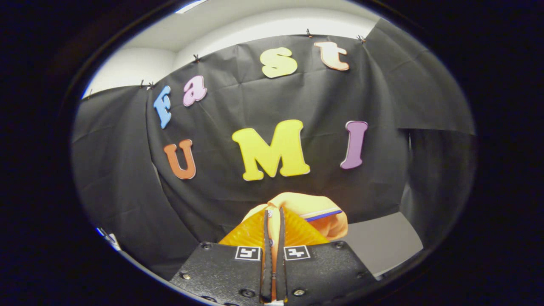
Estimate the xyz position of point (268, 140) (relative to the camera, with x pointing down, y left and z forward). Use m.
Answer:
(-0.072, 0.032, 0.612)

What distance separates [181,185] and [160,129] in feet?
1.589

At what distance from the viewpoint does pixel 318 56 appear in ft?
1.547

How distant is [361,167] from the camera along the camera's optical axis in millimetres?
574

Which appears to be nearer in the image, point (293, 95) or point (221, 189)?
point (293, 95)

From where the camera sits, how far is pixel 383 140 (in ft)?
1.610

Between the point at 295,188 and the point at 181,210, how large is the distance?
968mm

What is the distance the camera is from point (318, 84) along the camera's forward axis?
0.511 m

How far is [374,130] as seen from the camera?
0.499 m

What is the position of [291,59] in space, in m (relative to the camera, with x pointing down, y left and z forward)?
(-0.525, -0.074, 0.497)

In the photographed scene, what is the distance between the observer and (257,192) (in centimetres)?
70.4

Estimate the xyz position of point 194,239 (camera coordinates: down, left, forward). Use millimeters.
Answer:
(927, 774, 870)

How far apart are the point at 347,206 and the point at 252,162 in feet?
1.968

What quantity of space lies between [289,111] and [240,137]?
0.263 meters

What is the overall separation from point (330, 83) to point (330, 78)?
0.033 meters

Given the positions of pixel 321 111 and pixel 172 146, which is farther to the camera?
pixel 172 146

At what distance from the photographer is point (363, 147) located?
541mm

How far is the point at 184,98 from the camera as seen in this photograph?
0.591 metres

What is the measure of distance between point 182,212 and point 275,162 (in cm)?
96.2

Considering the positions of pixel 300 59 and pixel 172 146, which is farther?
pixel 172 146

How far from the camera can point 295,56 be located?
48.9 centimetres
